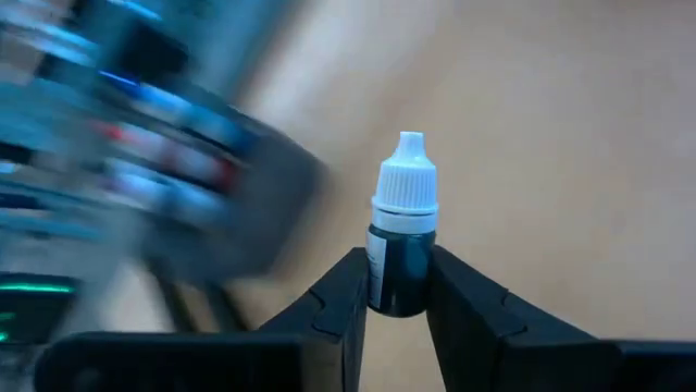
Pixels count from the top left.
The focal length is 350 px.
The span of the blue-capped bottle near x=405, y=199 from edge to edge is 0.7 inches.
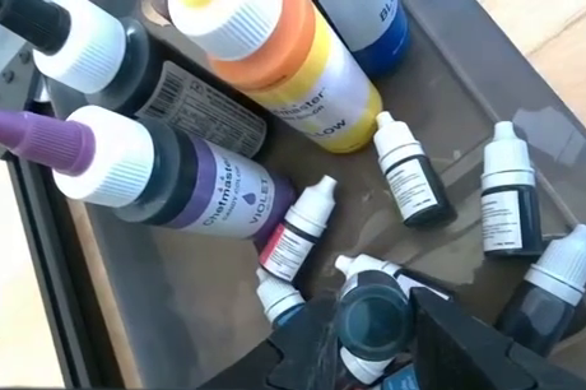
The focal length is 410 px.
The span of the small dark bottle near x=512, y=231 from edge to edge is 0.7 inches.
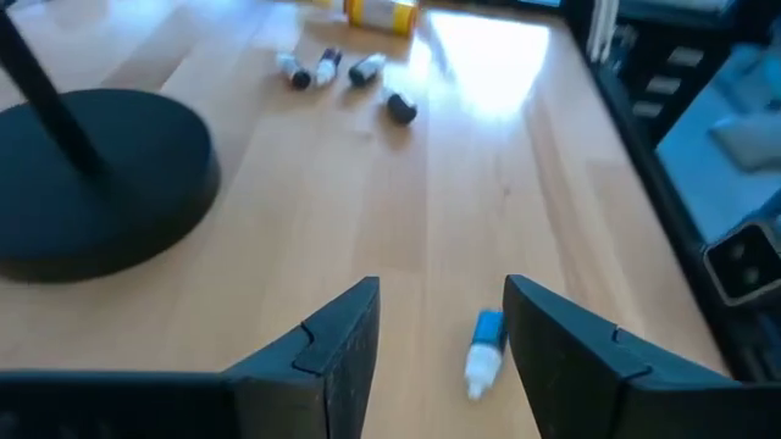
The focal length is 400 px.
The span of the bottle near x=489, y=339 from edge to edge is 0.7 inches.
